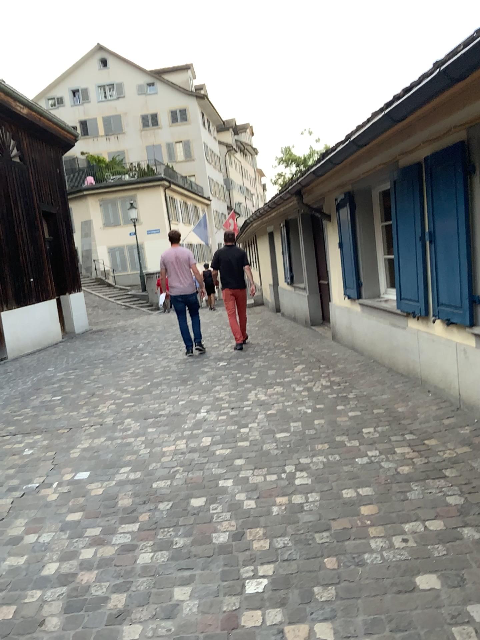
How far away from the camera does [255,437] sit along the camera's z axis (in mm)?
3938

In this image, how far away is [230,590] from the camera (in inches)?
88.4

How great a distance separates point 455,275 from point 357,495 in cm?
184

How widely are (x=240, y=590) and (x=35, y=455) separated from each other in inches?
96.3

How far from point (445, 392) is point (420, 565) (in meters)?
2.25

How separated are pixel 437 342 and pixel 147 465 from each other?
251 centimetres

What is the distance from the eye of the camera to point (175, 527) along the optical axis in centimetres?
279

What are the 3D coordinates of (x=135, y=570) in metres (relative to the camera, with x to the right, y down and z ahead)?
(-0.49, 1.16, 2.46)

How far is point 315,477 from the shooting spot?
316 cm

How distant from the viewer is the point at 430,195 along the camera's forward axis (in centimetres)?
407

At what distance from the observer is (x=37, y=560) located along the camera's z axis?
2.64 metres

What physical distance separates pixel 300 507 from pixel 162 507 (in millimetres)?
783

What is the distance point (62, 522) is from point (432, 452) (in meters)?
2.22

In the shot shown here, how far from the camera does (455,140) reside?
351 centimetres

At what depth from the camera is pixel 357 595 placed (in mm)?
2121

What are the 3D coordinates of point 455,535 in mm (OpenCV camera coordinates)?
(977, 990, 2436)

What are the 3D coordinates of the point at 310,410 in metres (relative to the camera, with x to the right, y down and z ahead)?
(0.57, 0.76, 4.43)

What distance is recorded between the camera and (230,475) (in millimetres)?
3346
